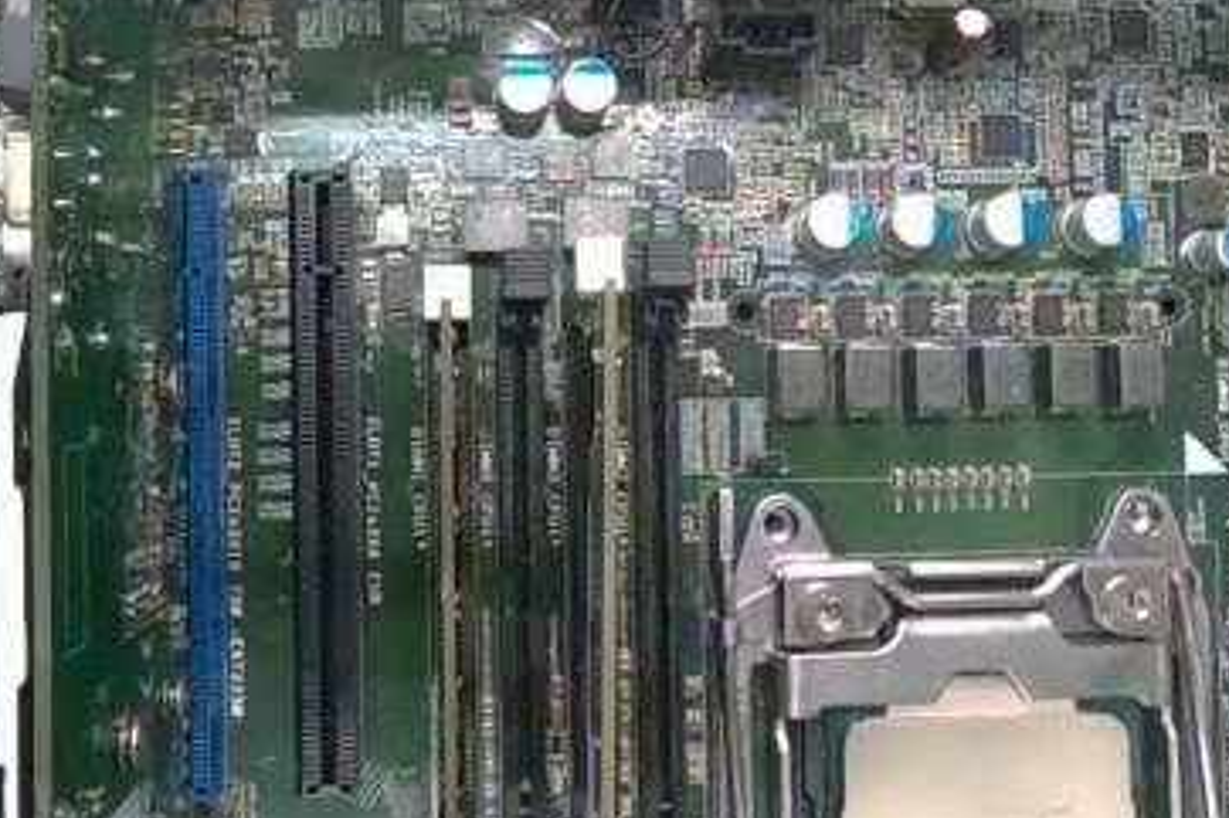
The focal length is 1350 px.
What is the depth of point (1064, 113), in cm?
20.7
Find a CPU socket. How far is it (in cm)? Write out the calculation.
Pixel: (979, 809)
Endpoints: (716, 784), (1215, 775)
Apparent size = √((1215 - 716)² + (784 - 775)²) = 499 px
Physical size ≈ 7.6 cm
Depth = focal length × physical size / apparent size = 1350 × 7.6 / 499 = 20.6 cm
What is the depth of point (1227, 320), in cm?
20.6
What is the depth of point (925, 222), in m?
0.198
